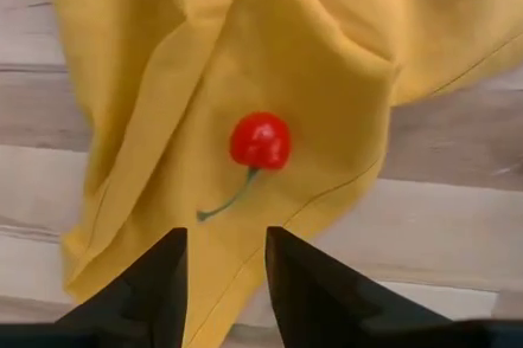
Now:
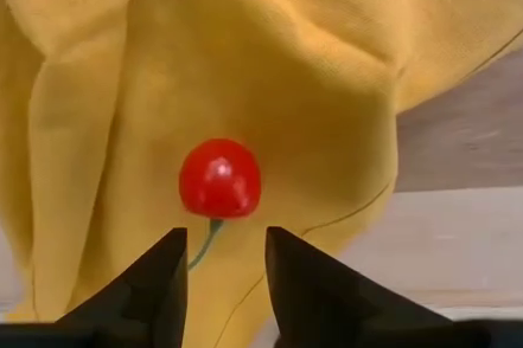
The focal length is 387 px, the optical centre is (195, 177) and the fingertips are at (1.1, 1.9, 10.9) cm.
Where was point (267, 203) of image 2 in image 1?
[291, 163]
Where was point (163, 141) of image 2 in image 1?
[221, 110]
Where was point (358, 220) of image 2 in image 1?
[354, 188]
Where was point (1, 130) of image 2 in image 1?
[118, 75]
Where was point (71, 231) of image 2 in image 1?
[144, 162]
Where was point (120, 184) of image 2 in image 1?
[189, 132]
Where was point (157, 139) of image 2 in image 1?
[218, 106]
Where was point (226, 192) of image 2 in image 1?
[266, 148]
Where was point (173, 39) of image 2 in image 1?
[245, 39]
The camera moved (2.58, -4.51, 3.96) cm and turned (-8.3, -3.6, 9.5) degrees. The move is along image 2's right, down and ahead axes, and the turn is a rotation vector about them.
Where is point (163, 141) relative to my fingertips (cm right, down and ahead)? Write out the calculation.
Match in image 1: (221, 110)
Lens distortion: small
Corrected for the turn = (221, 110) rotated by (8.3, 3.6, -9.5) degrees = (230, 44)
Disparity in y = 44 - 141 = -97 px
Pixels from centre = 44 - 177 = -133 px
Depth = (focal length × move down - pixels from centre × move ahead) / disparity = (387 × (-4.51) - (-133) × 3.96) / (-97) = (-1745.37 - (-526.68)) / (-97) = -1218.69 / (-97) = 12.6 cm
Right of the camera = (x - centre x) × depth / focal length = (163 - 195) × 12.6 / 387 = -1.0 cm
Down from the camera = (y - centre y) × depth / focal length = (141 - 177) × 12.6 / 387 = -1.2 cm
From the fingertips = (right, down, depth) - fingertips = (-1.0, -1.2, 12.6) - (1.1, 1.9, 10.9) = (-2.1, -3.1, 1.7) cm
Is that point where the fingertips would close? no
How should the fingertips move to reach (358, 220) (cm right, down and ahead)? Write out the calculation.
Match in image 1: (354, 188)
Lens distortion: small
Corrected for the turn = (354, 188) rotated by (8.3, 3.6, -9.5) degrees = (380, 102)
Disparity in y = 102 - 220 = -118 px
Pixels from centre = 102 - 177 = -75 px
Depth = (focal length × move down - pixels from centre × move ahead) / disparity = (387 × (-4.51) - (-75) × 3.96) / (-118) = (-1745.37 - (-297)) / (-118) = -1448.37 / (-118) = 12.3 cm
Right of the camera = (x - centre x) × depth / focal length = (358 - 195) × 12.3 / 387 = 5.2 cm
Down from the camera = (y - centre y) × depth / focal length = (220 - 177) × 12.3 / 387 = 1.4 cm
From the fingertips = (right, down, depth) - fingertips = (5.2, 1.4, 12.3) - (1.1, 1.9, 10.9) = (4.1, -0.5, 1.4) cm
Is that point where the fingertips would close? maybe
